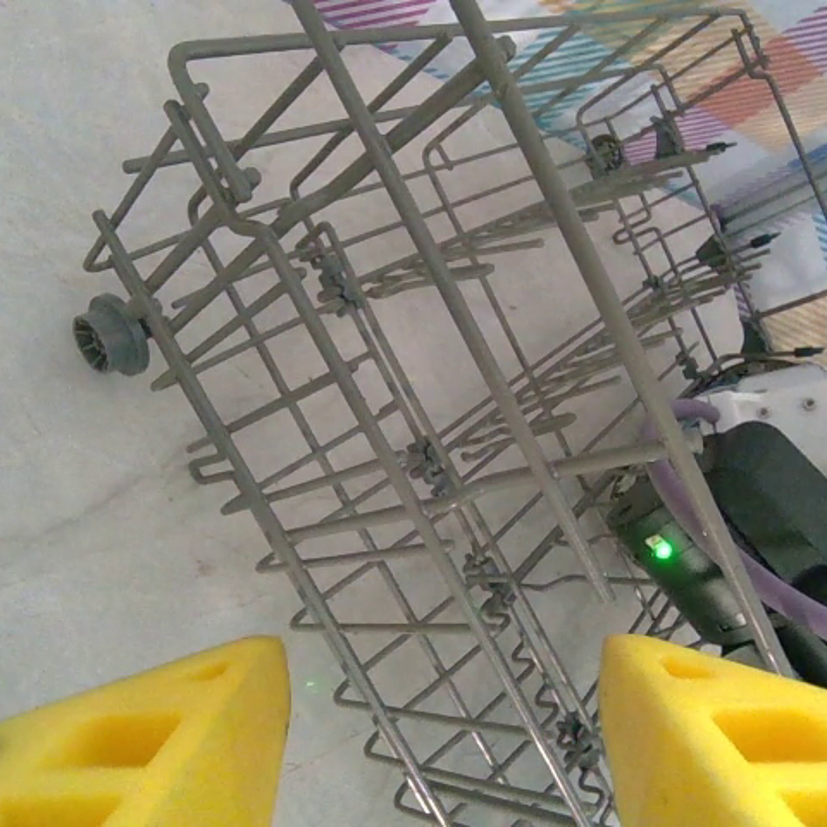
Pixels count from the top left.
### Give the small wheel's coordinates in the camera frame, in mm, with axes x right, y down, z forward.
(-132, -34, 273)

